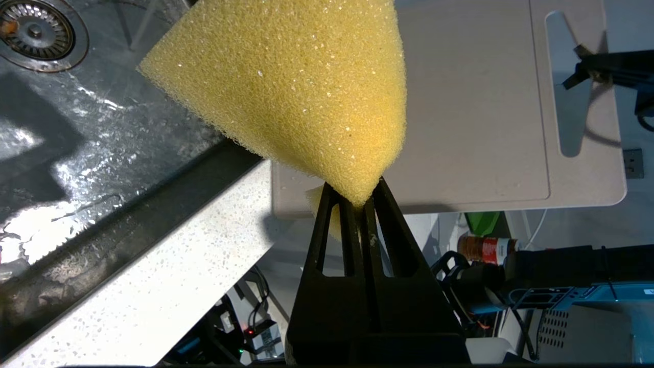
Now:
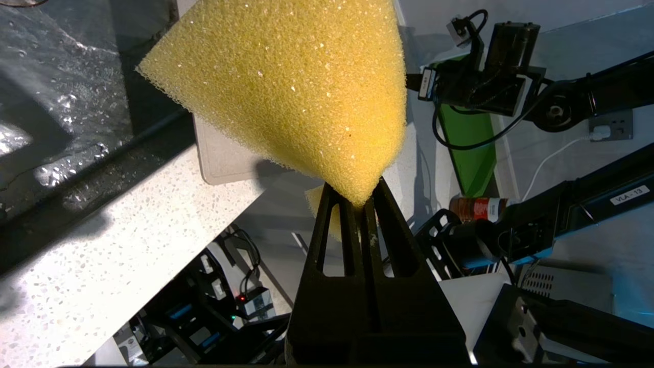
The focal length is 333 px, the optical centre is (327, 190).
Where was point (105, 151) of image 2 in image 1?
[123, 201]
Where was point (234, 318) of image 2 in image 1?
[241, 352]
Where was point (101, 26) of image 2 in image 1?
[124, 84]
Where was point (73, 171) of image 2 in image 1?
[93, 222]
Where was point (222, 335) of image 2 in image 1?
out of view
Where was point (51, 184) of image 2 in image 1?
[71, 235]
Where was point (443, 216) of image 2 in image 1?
[451, 259]
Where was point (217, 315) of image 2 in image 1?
[224, 349]
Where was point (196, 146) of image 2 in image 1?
[209, 206]
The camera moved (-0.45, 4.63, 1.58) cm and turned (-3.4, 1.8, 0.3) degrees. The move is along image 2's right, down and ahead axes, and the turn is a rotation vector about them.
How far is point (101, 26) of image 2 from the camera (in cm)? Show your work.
In image 1: (124, 84)
Lens distortion: small
Without the rotation = (124, 84) rotated by (3.4, -1.8, -0.3) degrees = (104, 61)
Parallax in y = 61 - 26 = 35 px
Pixels from centre = 61 - 190 = -129 px
Depth = (focal length × move down - pixels from centre × move ahead) / parallax = (333 × 4.63 - (-129) × 1.58) / 35 = (1541.79 - (-203.82)) / 35 = 1745.61 / 35 = 49.9 cm
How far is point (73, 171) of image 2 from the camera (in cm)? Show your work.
In image 1: (93, 222)
Lens distortion: small
Without the rotation = (93, 222) rotated by (3.4, -1.8, -0.3) degrees = (78, 204)
Parallax in y = 204 - 171 = 33 px
Pixels from centre = 204 - 190 = 14 px
Depth = (focal length × move down - pixels from centre × move ahead) / parallax = (333 × 4.63 - 14 × 1.58) / 33 = (1541.79 - 22.12) / 33 = 1519.67 / 33 = 46.1 cm
